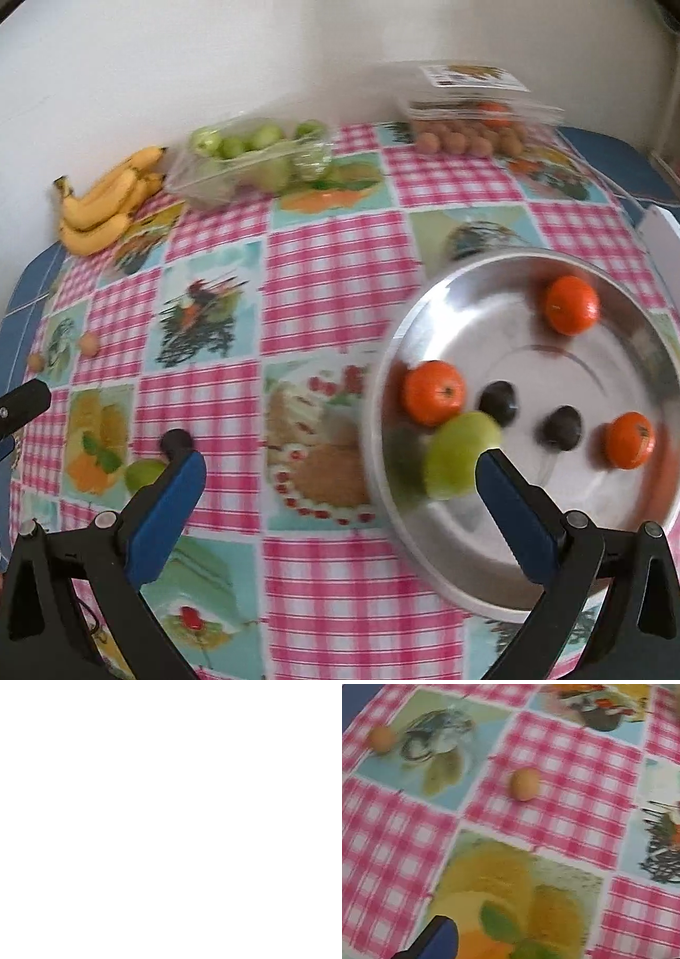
Q1. Tell me which of point x=589, y=812 and point x=556, y=708 sits nearer to the lens. Reply in plain English.
A1. Looks like point x=589, y=812.

Q2. Let me know whether point x=641, y=767 is farther from the camera than 48cm.
A2. no

Q3. Hey, which is nearer the camera, point x=458, y=713 or point x=575, y=794? Reply in plain English.
A3. Looks like point x=575, y=794.

Q4. Which of these two is further from the camera: the tablecloth at pixel x=527, y=755, point x=435, y=928? Reply in plain English.
A4. The tablecloth at pixel x=527, y=755 lies farther out.

Q5. Work out how far point x=362, y=726 is from the camera's viewpoint. Reply in plain English.
A5. About 28.8cm from the camera.

Q6. Calculate the distance from the tablecloth at pixel x=527, y=755 to point x=556, y=708. Reply in plain English.
A6. About 6.4cm.

